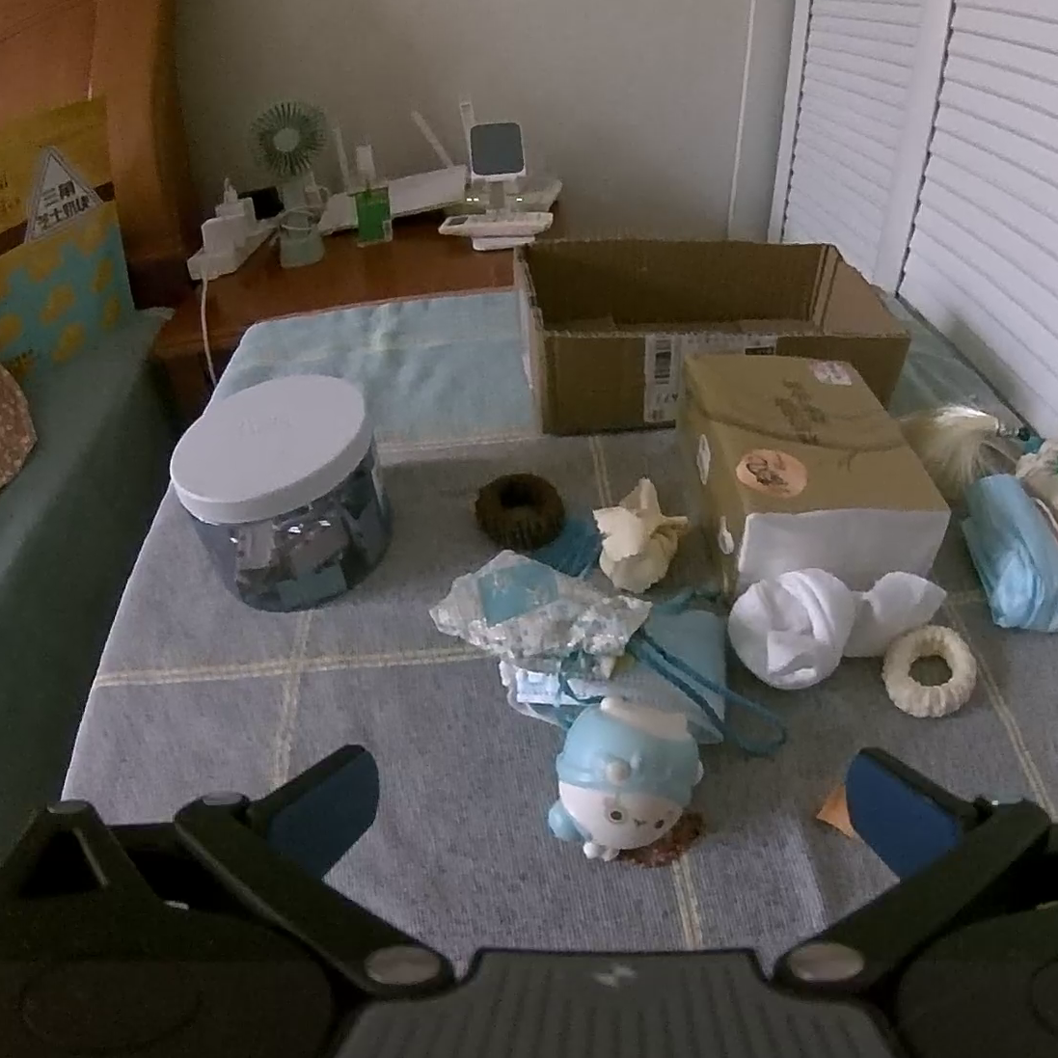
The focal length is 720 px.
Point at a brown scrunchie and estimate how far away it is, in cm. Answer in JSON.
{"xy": [517, 512], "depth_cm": 35.8}
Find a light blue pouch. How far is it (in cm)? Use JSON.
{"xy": [1016, 551], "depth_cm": 30.3}
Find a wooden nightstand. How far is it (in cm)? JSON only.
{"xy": [420, 263], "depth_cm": 74.5}
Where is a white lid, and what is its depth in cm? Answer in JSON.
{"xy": [271, 447], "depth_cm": 28.8}
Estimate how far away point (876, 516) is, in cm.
28.1
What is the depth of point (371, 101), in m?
0.817
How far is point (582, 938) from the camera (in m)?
0.217
